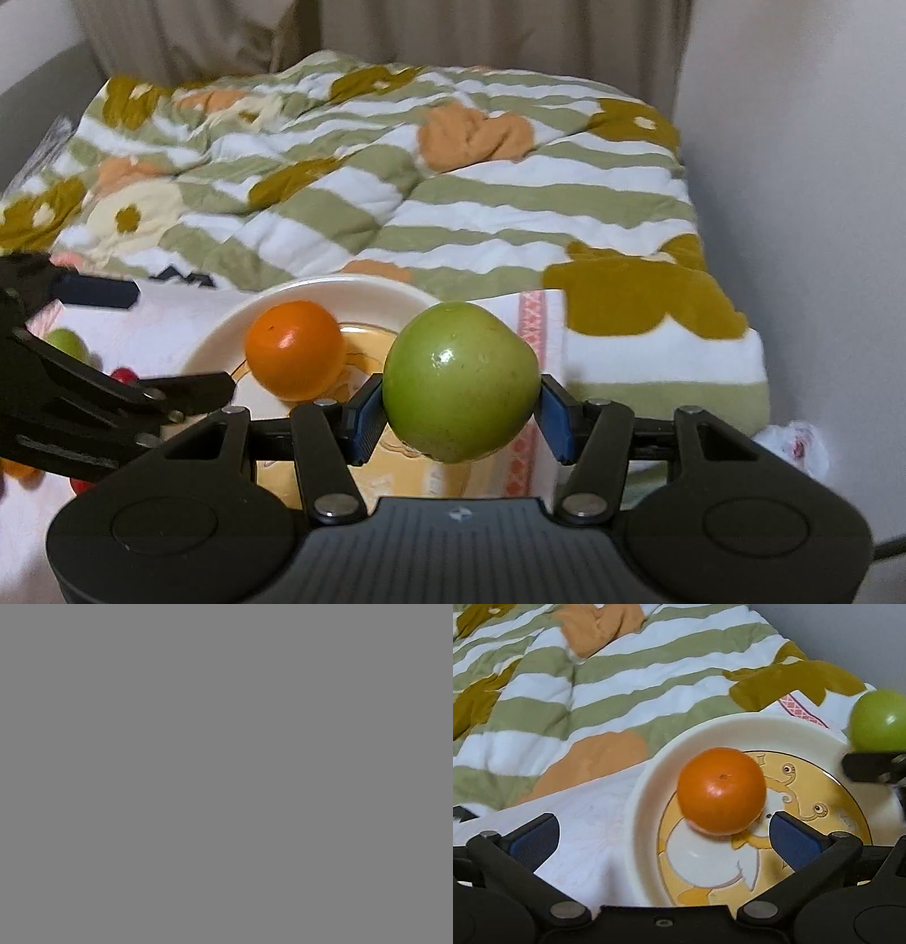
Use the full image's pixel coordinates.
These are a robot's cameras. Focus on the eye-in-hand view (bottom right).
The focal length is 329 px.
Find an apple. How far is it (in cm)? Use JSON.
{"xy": [885, 721], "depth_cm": 15.9}
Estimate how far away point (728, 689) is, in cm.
51.4
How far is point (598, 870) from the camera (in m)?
0.213
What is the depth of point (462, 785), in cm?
42.1
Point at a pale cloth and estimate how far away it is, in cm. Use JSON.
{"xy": [586, 813], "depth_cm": 24.5}
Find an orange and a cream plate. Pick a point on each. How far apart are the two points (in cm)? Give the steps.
Orange: at (721, 790), depth ≈ 19.7 cm
Cream plate: at (652, 783), depth ≈ 22.3 cm
Offset across the image ≈ 4.3 cm
Depth offset = 22.3 - 19.7 = 2.6 cm
Total distance = √(offset across the image² + depth offset²) = √(4.3² + 2.6²) = 5.0 cm
